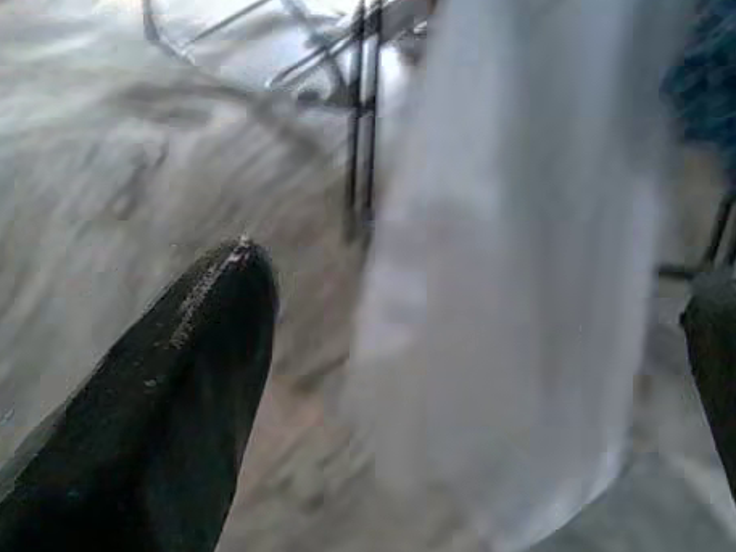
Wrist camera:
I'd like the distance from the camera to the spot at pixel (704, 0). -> Close to 32.5 centimetres.
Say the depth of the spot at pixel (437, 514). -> About 79.4 centimetres.
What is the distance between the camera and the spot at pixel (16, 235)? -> It's roughly 116.5 centimetres from the lens.
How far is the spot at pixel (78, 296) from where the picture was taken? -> The camera is 105.7 centimetres from the spot at pixel (78, 296).
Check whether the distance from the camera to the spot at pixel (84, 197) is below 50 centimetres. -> no
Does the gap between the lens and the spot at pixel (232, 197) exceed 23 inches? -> yes
